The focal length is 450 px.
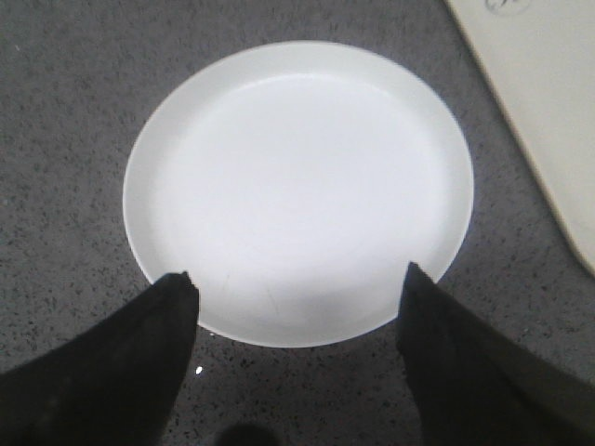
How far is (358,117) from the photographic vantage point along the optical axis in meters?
0.280

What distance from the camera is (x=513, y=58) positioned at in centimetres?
28.6

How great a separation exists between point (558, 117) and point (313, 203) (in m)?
0.148

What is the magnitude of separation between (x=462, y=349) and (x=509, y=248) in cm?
17.0

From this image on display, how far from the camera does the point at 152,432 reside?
0.311ft

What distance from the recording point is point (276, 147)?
276mm

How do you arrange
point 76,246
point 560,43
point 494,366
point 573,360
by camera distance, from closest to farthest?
1. point 494,366
2. point 573,360
3. point 76,246
4. point 560,43

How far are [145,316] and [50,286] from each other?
0.191 metres

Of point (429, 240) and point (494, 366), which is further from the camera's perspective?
point (429, 240)

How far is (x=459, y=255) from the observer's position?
9.36 inches

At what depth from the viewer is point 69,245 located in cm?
26.0

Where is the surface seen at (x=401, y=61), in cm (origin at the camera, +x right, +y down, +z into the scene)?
(6.7, -9.2, 29.9)

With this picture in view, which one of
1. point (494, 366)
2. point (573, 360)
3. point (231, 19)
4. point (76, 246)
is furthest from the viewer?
point (231, 19)

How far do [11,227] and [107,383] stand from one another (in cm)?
23.4

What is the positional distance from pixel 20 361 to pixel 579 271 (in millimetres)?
283

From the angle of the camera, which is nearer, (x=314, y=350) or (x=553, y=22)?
(x=314, y=350)

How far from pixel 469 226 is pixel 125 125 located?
0.714 ft

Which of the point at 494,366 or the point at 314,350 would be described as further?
the point at 314,350

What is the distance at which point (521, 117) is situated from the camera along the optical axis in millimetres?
263

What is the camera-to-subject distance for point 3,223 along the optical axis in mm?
270

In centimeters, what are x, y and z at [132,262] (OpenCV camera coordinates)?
(-9.1, 3.3, 25.3)

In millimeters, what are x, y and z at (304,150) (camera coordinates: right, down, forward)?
(4, -31, 273)

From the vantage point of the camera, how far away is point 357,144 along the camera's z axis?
10.71 inches
